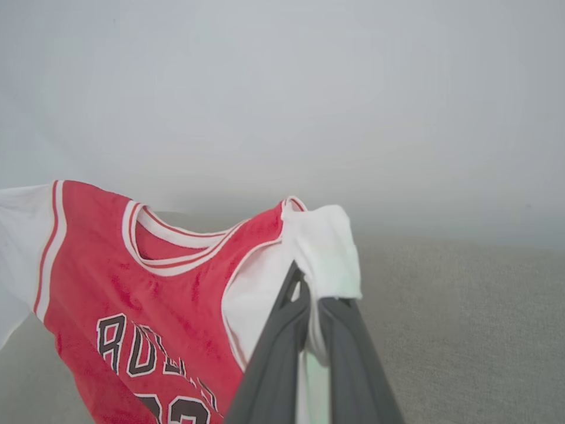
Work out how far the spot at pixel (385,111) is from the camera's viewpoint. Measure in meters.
Somewhere near 0.443 meters.
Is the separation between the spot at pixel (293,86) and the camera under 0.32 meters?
no
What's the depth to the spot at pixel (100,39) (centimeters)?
Estimated at 54.5 centimeters.
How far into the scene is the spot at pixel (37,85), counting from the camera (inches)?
The depth is 28.5 inches.
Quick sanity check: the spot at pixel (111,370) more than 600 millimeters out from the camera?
no
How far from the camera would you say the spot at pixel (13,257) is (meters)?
Roughly 0.311 meters.
